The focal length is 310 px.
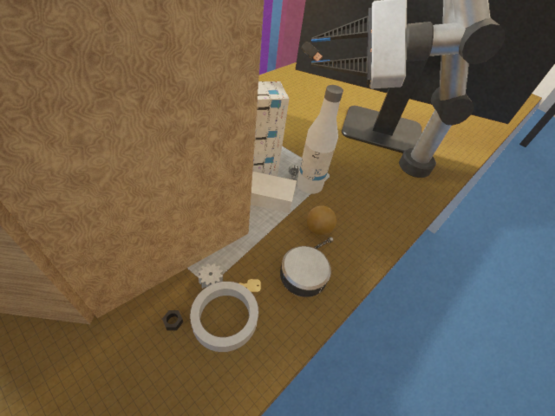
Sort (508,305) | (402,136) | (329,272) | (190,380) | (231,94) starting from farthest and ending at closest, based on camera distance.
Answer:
(508,305) > (402,136) > (329,272) > (190,380) > (231,94)

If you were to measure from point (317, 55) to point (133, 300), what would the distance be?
53.2cm

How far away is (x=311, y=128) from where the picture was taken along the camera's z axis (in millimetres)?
592

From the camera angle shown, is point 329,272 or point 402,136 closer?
point 329,272

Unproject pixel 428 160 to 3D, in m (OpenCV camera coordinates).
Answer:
(0.365, -0.114, 0.749)

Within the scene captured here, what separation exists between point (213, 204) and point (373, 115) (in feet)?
2.126

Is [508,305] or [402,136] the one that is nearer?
[402,136]

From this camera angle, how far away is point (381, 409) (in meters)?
1.172

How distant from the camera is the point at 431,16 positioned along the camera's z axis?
669mm

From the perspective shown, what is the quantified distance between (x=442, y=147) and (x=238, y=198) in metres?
0.658

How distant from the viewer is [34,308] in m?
0.429

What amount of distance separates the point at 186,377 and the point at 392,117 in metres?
0.752

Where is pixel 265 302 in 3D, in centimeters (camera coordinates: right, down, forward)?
(-1.9, 15.5, 51.3)

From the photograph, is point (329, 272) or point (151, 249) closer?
point (151, 249)

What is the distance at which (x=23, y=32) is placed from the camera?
21.1cm

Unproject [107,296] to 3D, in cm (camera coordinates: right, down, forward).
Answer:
(-24.5, 12.9, 45.0)

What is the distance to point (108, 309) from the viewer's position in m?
0.471

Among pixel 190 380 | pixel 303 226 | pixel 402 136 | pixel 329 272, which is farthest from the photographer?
pixel 402 136

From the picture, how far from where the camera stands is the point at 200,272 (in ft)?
1.681

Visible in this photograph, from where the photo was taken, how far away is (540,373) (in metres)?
1.328

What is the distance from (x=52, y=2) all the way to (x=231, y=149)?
0.233m

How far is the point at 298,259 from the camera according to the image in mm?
533

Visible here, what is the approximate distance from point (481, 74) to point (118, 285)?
0.858 metres
